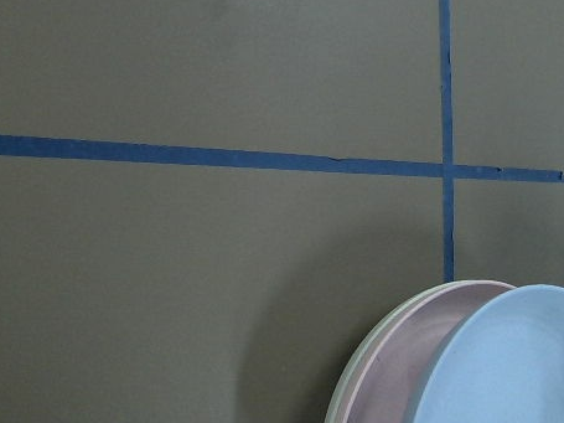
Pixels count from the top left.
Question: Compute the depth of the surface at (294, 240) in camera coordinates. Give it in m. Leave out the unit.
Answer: 0.359

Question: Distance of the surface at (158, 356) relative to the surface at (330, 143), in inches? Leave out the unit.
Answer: 6.6

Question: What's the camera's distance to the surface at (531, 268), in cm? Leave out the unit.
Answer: 45.6

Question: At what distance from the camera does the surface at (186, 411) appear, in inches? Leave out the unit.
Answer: 12.8

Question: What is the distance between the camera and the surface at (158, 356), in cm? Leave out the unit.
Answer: 31.8

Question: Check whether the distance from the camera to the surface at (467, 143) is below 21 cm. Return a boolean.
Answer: False

